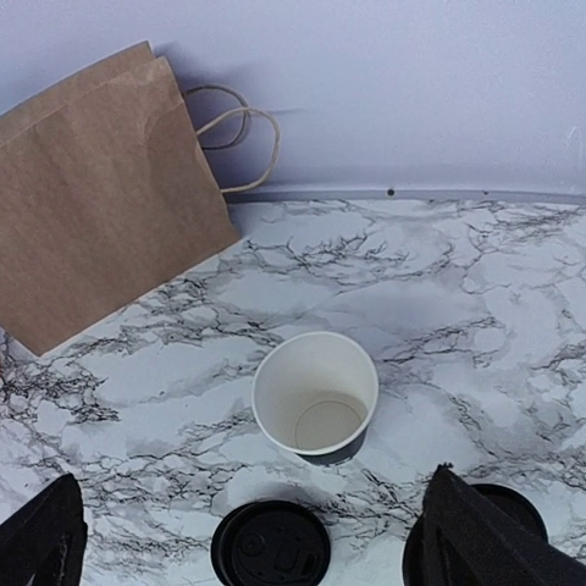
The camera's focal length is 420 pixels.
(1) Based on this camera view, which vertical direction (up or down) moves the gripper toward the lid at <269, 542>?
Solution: Down.
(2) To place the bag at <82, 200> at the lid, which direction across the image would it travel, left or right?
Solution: Right.
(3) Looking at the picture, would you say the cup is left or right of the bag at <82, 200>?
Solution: Right.
